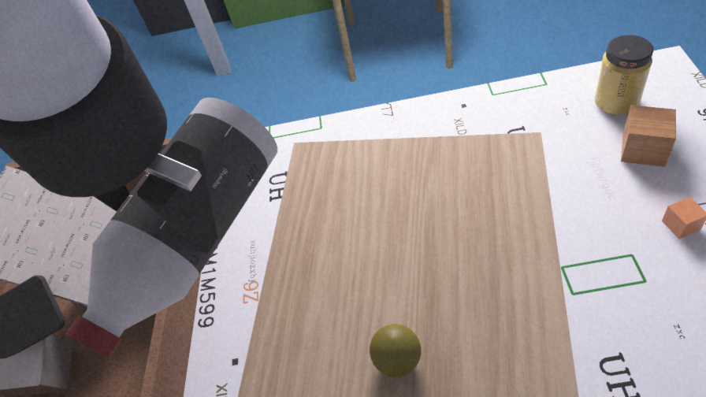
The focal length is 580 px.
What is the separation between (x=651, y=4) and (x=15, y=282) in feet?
7.876

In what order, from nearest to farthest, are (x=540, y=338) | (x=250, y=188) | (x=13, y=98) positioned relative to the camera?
(x=13, y=98)
(x=250, y=188)
(x=540, y=338)

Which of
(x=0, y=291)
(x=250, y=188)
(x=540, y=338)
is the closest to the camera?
(x=250, y=188)

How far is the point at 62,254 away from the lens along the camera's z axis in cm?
69.6

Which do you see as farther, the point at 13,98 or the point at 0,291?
the point at 0,291

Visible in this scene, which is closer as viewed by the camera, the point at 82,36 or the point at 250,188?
the point at 82,36

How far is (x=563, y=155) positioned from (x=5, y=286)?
2.635ft

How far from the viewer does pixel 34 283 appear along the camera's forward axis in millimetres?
665

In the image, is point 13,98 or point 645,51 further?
point 645,51

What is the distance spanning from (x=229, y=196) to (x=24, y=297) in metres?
0.423

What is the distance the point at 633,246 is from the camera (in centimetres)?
69.6

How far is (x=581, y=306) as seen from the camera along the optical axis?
2.161 feet

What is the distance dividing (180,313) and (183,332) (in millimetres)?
24

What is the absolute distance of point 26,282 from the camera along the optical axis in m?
0.667

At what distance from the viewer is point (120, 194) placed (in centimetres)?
38.6

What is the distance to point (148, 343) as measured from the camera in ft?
2.353

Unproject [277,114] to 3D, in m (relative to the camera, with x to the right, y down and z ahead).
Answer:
(-0.290, -0.324, 2.221)

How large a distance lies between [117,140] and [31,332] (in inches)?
20.24

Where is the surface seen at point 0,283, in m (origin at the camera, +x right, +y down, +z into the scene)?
(-0.491, 0.118, 0.802)

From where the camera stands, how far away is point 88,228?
28.10 inches

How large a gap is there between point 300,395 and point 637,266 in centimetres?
42.0

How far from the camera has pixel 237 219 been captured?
82.3cm

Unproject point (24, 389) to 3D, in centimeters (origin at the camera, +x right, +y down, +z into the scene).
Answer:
(-37.6, 21.9, 66.0)
